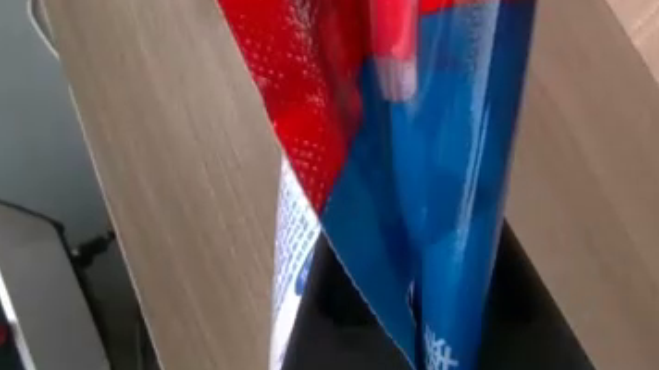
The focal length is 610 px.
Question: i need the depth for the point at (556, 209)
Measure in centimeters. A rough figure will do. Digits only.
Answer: 48

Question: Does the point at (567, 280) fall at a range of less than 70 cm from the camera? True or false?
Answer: True

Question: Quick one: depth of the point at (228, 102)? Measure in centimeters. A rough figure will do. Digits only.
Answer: 45

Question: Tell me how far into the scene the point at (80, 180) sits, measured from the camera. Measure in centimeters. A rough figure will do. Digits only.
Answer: 109

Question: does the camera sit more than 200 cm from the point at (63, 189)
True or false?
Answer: False

